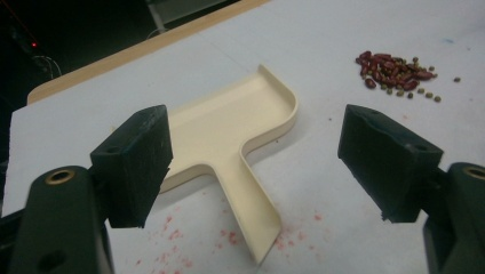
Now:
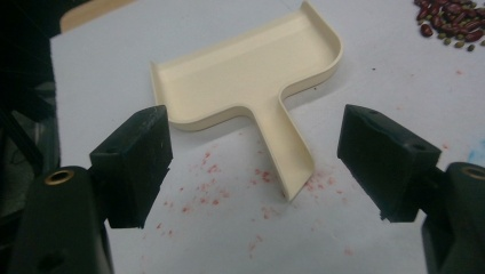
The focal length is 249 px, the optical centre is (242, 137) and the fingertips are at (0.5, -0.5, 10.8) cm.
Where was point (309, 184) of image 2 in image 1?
[278, 242]
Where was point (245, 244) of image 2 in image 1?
out of view
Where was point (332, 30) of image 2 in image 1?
[286, 87]
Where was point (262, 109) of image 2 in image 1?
[224, 166]
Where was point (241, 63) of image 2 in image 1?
[203, 122]
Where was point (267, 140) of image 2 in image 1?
[230, 198]
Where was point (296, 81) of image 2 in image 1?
[257, 135]
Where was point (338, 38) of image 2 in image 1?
[292, 93]
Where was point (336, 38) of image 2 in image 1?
[291, 93]
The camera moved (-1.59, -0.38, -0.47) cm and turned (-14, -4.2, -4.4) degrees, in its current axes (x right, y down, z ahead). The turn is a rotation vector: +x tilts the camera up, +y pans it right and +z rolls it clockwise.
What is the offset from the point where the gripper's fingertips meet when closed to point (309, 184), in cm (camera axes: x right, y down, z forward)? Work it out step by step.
Match in image 1: (278, 242)
Lens distortion: small
Corrected for the turn = (278, 242) rotated by (14, 4.2, 4.4) degrees = (288, 180)
Disparity in x = 288 - 309 = -21 px
Pixels from centre = 288 - 242 = 46 px
Depth = (focal length × move right - pixels from centre × move ahead) / disparity = (249 × (-1.59) - 46 × (-0.47)) / (-21) = (-395.91 - (-21.62)) / (-21) = -374.29 / (-21) = 17.8 cm
Right of the camera = (x - centre x) × depth / focal length = (309 - 242) × 17.8 / 249 = 4.8 cm
Down from the camera = (y - centre y) × depth / focal length = (184 - 137) × 17.8 / 249 = 3.4 cm
From the fingertips = (right, down, depth) - fingertips = (4.8, 3.4, 17.8) - (0.5, -0.5, 10.8) = (4.3, 3.9, 7.0) cm
Is that point where the fingertips would close? no
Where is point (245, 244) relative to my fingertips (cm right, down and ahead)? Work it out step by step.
Match in image 1: out of view, so can't triangulate
Estimated depth ≈ 17.0 cm
Right of the camera = (x - centre x) × depth / focal length = (245 - 242) × 17.0 / 249 = 0.2 cm
Down from the camera = (y - centre y) × depth / focal length = (244 - 137) × 17.0 / 249 = 7.3 cm
From the fingertips = (right, down, depth) - fingertips = (0.2, 7.3, 17.0) - (0.5, -0.5, 10.8) = (-0.3, 7.8, 6.2) cm
Is that point where the fingertips would close? no
